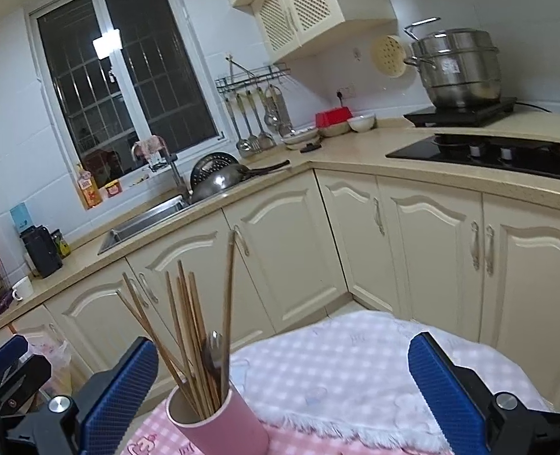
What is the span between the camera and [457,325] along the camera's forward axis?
34.82 inches

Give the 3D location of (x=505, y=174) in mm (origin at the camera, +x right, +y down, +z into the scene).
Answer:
(514, -130, 581)

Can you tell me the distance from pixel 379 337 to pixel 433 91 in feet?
2.65

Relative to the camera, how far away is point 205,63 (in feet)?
5.24

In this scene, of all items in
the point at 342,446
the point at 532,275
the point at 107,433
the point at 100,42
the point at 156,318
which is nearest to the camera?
the point at 107,433

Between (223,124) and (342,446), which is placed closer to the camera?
(342,446)

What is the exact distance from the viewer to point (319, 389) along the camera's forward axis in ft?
1.22

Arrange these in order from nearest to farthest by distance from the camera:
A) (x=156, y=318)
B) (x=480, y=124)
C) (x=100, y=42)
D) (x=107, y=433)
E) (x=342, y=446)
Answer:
(x=107, y=433), (x=342, y=446), (x=480, y=124), (x=156, y=318), (x=100, y=42)

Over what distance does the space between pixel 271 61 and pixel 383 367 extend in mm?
1814

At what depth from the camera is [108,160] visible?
5.166 feet

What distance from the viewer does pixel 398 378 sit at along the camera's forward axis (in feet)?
1.12

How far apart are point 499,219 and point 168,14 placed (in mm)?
1946

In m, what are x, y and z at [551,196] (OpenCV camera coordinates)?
(0.534, -0.074, 0.448)

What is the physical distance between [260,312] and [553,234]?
1.20 metres

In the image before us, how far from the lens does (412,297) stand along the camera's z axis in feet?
3.56

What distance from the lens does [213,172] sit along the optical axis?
147.8cm

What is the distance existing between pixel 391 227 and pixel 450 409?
1.01 metres

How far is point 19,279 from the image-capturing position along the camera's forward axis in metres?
1.20

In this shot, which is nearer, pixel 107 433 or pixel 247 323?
pixel 107 433

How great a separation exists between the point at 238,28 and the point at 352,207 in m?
1.30

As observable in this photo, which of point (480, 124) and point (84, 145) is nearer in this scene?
point (480, 124)

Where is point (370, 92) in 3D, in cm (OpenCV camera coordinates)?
(49.3, -74.9, 156.9)

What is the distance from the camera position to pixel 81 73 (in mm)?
1384
